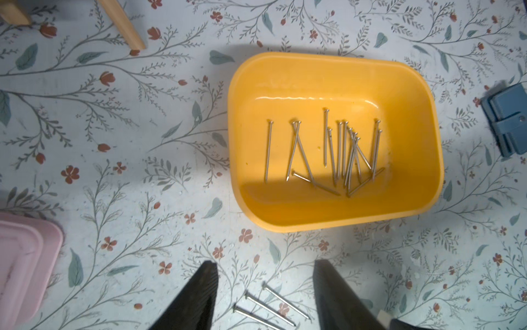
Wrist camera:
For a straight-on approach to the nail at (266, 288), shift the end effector 4 millimeters to the right and 135 millimeters down.
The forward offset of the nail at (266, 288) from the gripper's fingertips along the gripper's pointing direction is 73 millimeters.
